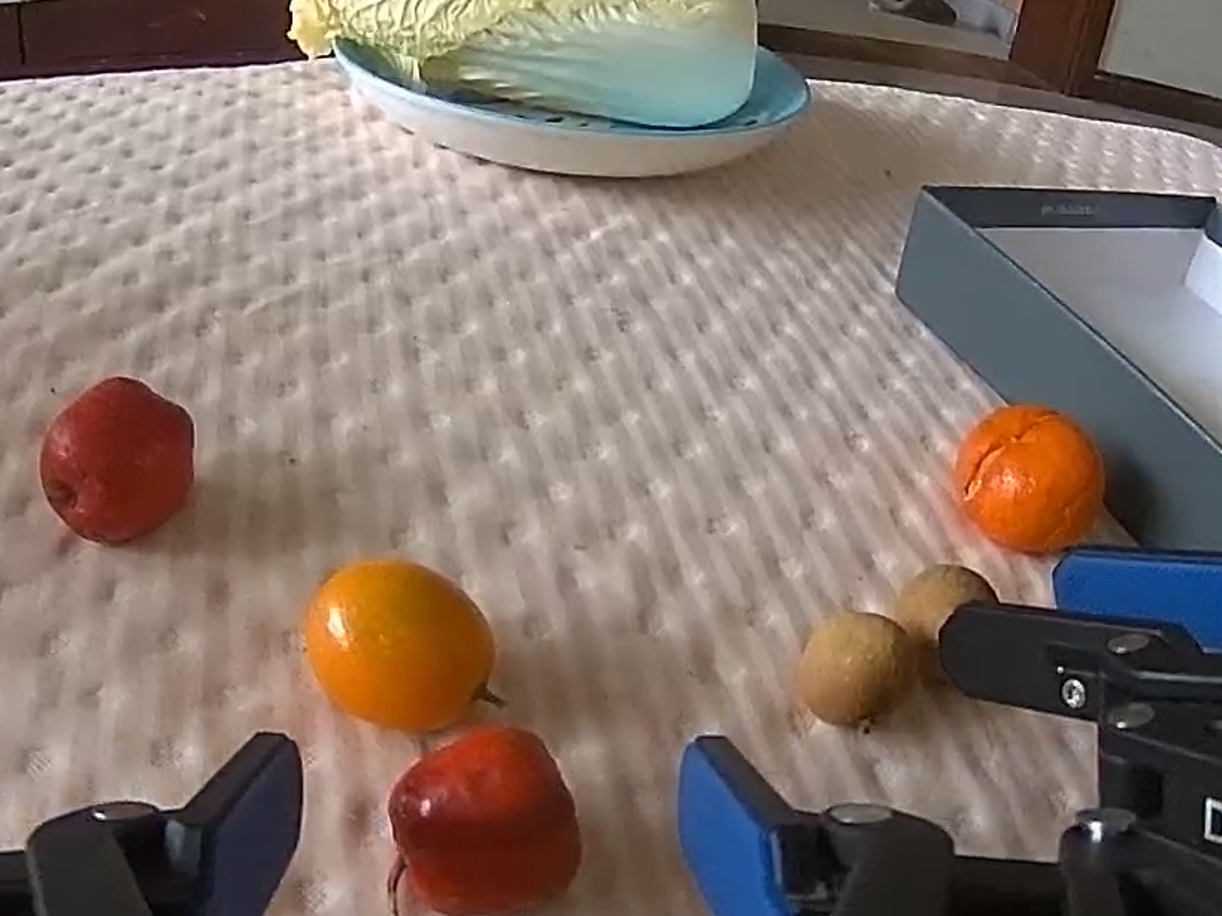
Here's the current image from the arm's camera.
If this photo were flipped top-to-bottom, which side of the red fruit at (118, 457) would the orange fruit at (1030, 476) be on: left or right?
right
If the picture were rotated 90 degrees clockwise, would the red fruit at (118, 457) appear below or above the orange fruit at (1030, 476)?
above
